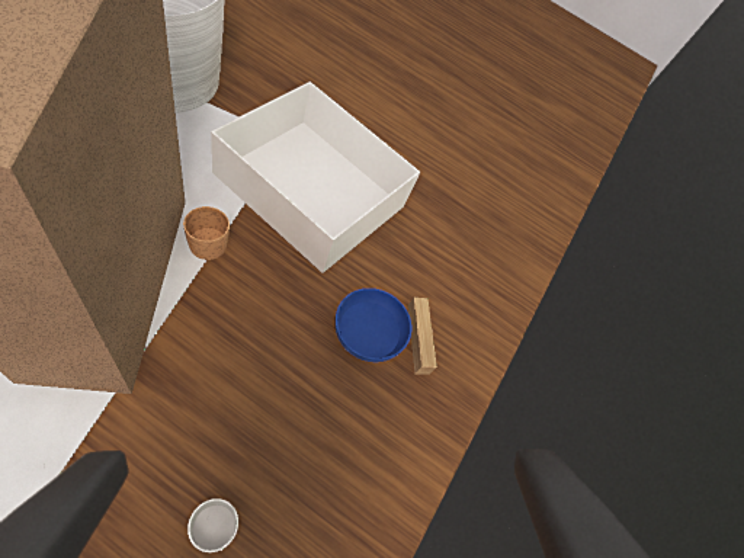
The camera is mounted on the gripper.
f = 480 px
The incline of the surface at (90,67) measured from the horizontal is 90 deg.
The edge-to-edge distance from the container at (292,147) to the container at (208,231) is 4.0 centimeters.
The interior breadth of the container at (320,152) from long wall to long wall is 12.4 centimeters.
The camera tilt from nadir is 34 deg.
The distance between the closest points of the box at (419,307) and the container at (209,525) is 18.0 centimeters.
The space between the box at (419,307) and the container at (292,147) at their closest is 7.8 centimeters.
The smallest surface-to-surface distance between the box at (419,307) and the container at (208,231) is 17.5 centimeters.
